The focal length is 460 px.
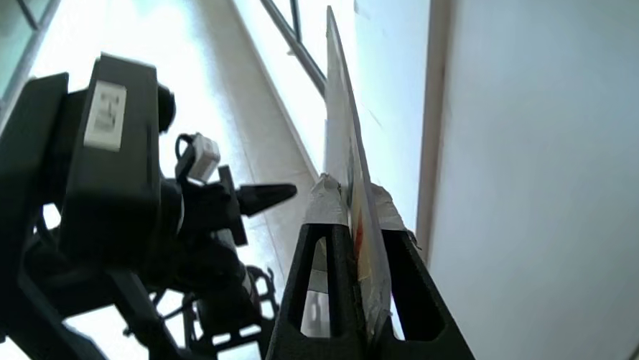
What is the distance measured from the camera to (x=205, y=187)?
523 mm

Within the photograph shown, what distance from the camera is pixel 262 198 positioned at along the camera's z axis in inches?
21.66

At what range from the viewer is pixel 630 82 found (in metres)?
0.474

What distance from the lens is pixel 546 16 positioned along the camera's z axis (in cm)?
56.3

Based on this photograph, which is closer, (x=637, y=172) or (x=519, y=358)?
(x=637, y=172)

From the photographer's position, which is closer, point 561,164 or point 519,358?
point 561,164

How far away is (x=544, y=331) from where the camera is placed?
2.322 feet

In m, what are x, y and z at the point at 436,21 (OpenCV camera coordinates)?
(0.195, -0.265, 0.796)

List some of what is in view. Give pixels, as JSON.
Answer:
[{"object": "card", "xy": [344, 110]}]

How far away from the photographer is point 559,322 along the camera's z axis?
0.667 m

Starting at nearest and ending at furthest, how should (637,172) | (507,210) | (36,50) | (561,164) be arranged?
(637,172) → (561,164) → (507,210) → (36,50)

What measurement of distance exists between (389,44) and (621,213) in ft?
1.853

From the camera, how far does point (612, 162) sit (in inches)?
20.28

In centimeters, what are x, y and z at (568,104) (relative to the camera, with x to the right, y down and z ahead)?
(29.7, -8.9, 56.0)

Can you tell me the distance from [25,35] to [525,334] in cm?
318.1

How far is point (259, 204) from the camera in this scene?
54.8 centimetres

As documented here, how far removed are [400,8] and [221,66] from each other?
275.3cm

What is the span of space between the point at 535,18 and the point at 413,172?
1.499ft
